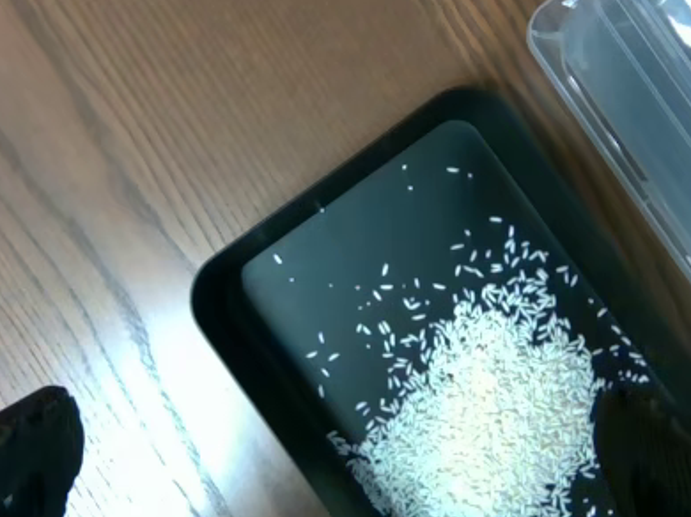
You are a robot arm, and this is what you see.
(1) How far to the side of the end effector does the black tray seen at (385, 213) lie? Report lengths in cm. Tell me briefly.
Solution: Roughly 3.0 cm right for the black tray.
(2) how far till the fingertips are even with the black tray
Report lengths in cm. Tell me briefly.
Solution: 21.8 cm from the fingertips.
